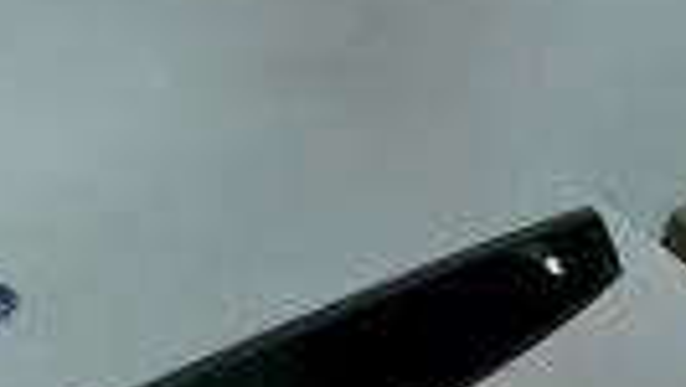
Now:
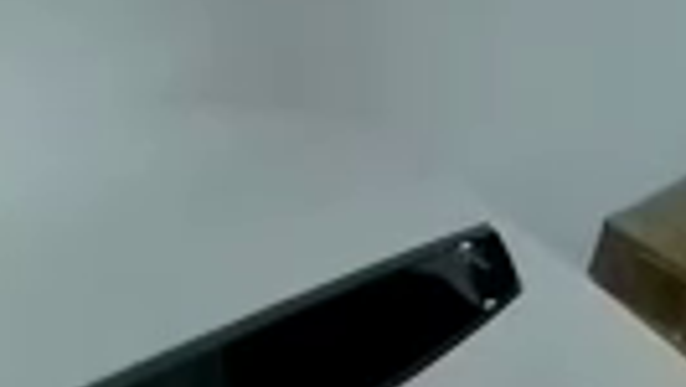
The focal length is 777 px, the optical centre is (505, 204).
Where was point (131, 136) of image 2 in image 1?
[240, 114]
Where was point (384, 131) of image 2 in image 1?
[469, 117]
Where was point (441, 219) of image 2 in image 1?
[543, 201]
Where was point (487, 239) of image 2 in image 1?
[591, 222]
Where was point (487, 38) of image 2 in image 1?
[570, 29]
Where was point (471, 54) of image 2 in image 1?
[555, 44]
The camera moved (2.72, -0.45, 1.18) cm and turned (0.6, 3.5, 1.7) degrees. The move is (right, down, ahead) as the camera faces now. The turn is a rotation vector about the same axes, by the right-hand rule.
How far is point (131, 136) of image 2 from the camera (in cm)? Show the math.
Match in image 1: (240, 114)
Lens distortion: too large to triangulate
Estimated depth ≈ 38.6 cm
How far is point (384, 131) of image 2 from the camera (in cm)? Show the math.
Match in image 1: (469, 117)
Lens distortion: small
Without the rotation = (469, 117) rotated by (-0.6, -3.5, -1.7) degrees = (419, 127)
Shift in x = 419 - 384 = 35 px
Pixels from centre = 419 - 505 = -86 px
Depth = (focal length × move right - pixels from centre × move ahead) / shift = (777 × 2.72 - (-86) × 1.18) / 35 = (2113.44 - (-101.48)) / 35 = 2214.92 / 35 = 63.3 cm
